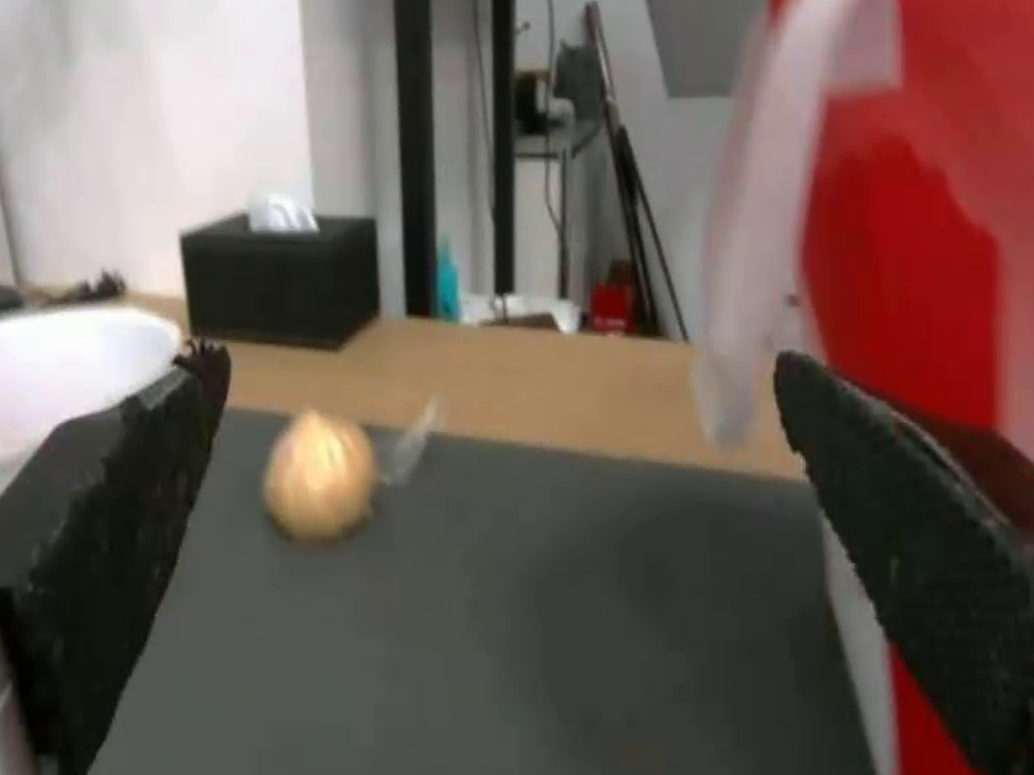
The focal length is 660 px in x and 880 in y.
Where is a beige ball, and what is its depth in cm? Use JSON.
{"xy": [320, 492], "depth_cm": 43.7}
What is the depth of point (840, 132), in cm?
19.7
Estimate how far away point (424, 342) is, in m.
0.771
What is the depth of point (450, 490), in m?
0.505
